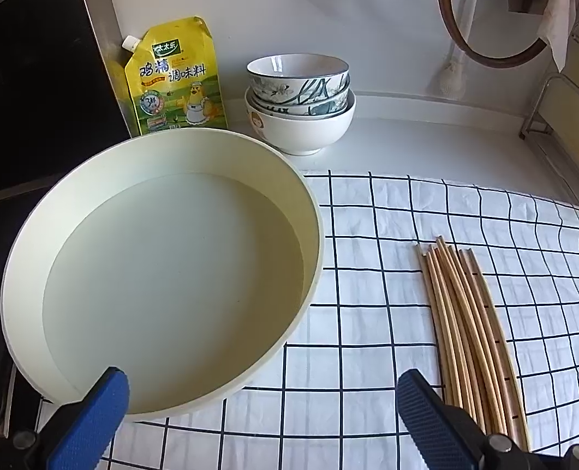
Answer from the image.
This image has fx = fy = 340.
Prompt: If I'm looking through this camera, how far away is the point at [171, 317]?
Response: 26.0 cm

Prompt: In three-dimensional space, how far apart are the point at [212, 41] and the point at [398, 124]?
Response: 30.0 cm

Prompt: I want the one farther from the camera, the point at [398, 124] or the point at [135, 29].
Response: The point at [398, 124]

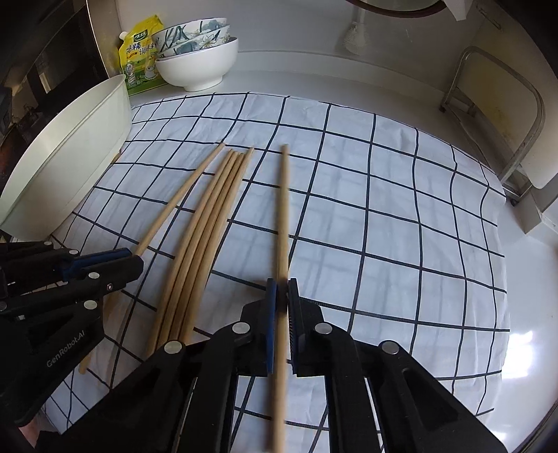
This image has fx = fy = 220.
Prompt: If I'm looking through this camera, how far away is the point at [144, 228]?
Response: 14.7 cm

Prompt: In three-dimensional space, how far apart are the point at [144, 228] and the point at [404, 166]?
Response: 23.7 cm

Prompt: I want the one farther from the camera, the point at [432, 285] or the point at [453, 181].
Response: The point at [453, 181]

